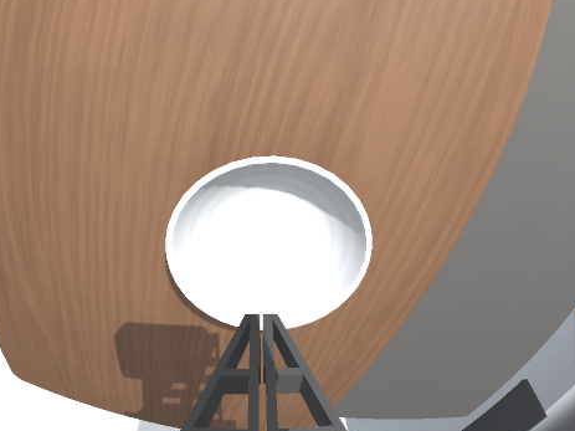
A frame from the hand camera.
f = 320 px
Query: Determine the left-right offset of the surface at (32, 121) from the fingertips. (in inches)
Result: 5.0 in left
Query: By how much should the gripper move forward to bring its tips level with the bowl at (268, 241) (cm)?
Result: ~8.1 cm
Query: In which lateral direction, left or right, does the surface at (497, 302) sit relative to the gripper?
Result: right
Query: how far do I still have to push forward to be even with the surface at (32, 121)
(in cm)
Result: ~8.2 cm
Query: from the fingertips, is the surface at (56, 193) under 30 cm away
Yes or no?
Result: yes
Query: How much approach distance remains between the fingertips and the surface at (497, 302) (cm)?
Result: ~8.9 cm
